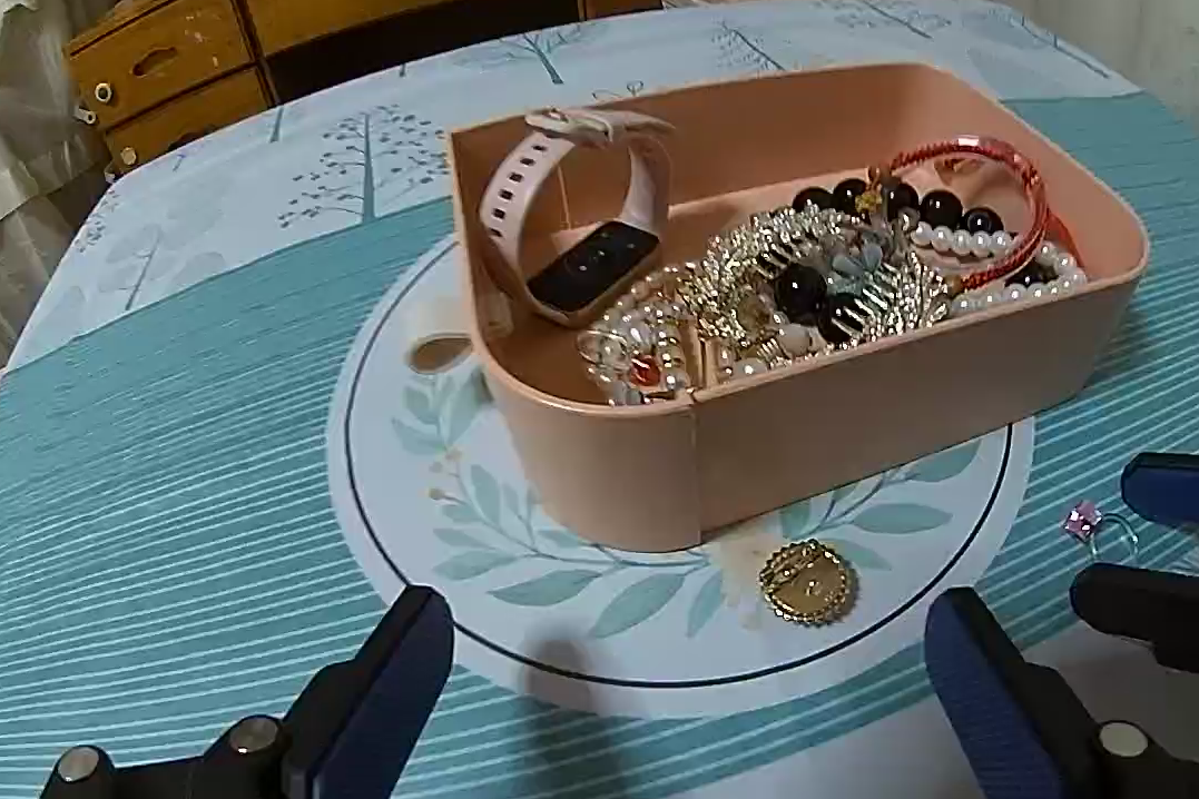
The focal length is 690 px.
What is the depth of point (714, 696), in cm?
13.1
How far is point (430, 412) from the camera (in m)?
0.183
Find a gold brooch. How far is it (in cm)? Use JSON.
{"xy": [805, 582], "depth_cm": 14.1}
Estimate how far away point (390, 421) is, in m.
0.182
